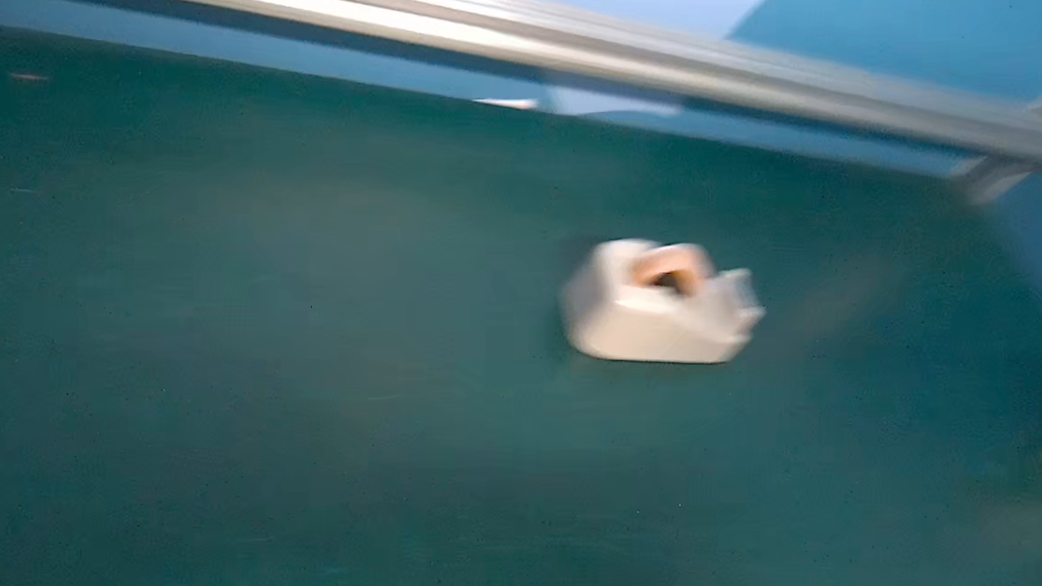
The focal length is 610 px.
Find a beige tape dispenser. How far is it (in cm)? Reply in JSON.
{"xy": [658, 307], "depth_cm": 35.7}
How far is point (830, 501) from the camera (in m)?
0.381
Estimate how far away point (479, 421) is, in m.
0.334
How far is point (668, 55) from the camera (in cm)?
46.8
